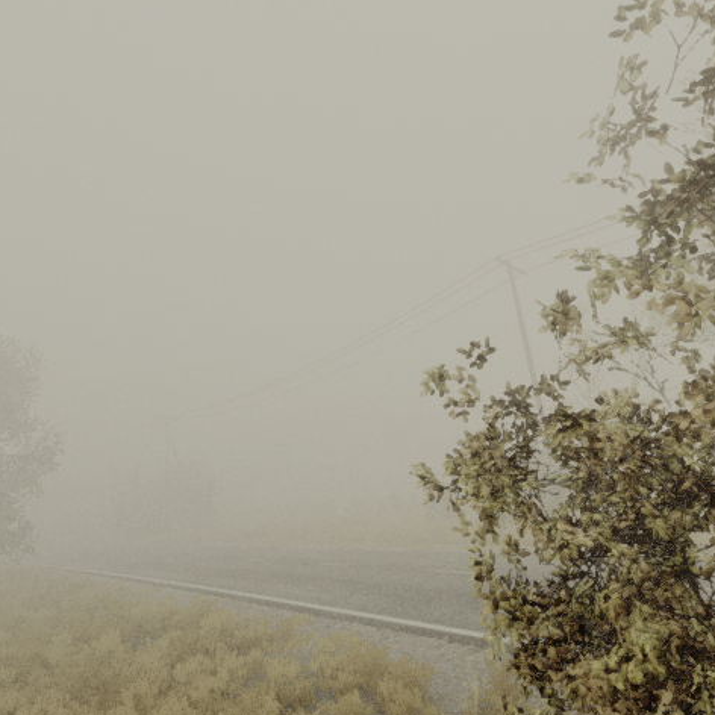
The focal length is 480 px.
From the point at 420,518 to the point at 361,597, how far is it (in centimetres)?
1911

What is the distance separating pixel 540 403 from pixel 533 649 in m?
20.3

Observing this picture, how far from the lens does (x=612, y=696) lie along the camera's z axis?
3.03m

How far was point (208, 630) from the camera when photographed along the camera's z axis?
9.91 meters

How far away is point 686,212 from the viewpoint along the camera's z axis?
4.18 metres

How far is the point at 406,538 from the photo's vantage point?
73.8 ft

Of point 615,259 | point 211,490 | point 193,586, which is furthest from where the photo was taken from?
point 211,490

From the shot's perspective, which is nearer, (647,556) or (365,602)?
(647,556)

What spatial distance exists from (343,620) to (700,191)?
409 inches

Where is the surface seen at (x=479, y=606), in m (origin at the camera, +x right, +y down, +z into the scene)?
(2.38, 5.02, 10.01)

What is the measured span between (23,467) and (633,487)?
30.4 metres

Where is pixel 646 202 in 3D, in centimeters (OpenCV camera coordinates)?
(244, -133, 444)

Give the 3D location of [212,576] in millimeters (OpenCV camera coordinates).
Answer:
(-5412, 8096, 17356)

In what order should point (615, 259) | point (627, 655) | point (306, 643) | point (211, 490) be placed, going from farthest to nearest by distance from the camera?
point (211, 490), point (306, 643), point (615, 259), point (627, 655)

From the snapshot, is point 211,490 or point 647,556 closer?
point 647,556

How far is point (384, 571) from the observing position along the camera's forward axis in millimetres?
14357

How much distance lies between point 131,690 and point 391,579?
304 inches

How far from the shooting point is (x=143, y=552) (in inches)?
1145

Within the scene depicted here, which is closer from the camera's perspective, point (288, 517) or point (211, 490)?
point (288, 517)

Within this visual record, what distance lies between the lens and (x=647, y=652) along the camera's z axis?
276cm

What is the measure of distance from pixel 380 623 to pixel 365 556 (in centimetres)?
783
